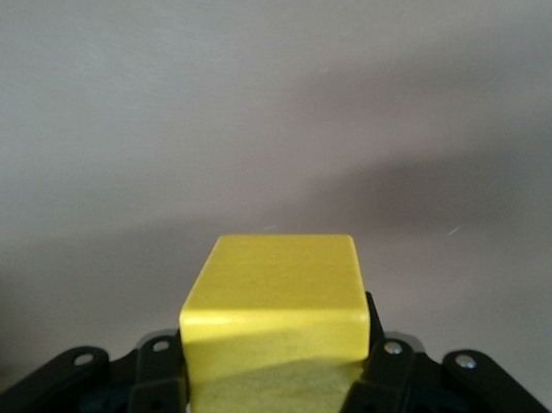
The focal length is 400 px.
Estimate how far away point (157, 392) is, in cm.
9.0
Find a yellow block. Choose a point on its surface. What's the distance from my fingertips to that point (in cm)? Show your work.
Where the fingertips would meet: pixel (289, 313), depth ≈ 16.4 cm
Yellow block: pixel (276, 321), depth ≈ 10.5 cm
Ahead = object depth - fingertip depth = 10.5 - 16.4 = -5.9 cm
Right of the fingertips ≈ 0.0 cm
Down from the fingertips ≈ -1.9 cm
Straight-line distance = sqrt(ahead^2 + right^2 + down^2) = sqrt((-5.9)^2 + 0.0^2 + (-1.9)^2) = 6.2 cm
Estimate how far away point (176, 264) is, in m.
0.296
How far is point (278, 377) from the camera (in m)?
0.110
